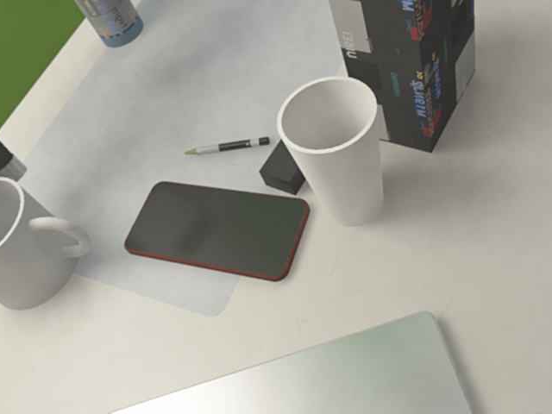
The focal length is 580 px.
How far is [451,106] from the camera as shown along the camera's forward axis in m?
0.490

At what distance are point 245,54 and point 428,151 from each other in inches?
9.61

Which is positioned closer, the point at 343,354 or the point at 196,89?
the point at 343,354

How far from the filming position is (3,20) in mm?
957

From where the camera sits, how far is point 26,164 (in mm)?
628

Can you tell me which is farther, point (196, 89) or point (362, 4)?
point (196, 89)

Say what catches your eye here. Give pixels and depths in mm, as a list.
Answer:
- cup [330,126]: 443 mm
- phone [220,229]: 493 mm
- mug [21,253]: 472 mm
- pen [229,146]: 545 mm

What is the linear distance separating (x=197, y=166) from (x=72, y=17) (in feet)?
2.239

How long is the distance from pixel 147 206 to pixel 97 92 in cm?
20.2

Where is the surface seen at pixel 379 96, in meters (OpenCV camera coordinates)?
(0.082, -0.088, 0.456)

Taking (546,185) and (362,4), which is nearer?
(362,4)

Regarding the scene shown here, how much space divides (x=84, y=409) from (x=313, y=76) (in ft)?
1.190

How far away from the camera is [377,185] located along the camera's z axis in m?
0.435

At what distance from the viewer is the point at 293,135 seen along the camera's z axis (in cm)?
42.0

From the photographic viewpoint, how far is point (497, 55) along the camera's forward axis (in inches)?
20.53

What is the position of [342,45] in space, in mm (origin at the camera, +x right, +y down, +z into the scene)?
(50, -120, 429)

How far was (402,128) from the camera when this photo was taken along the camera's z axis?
0.475 meters

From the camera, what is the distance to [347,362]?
394 mm
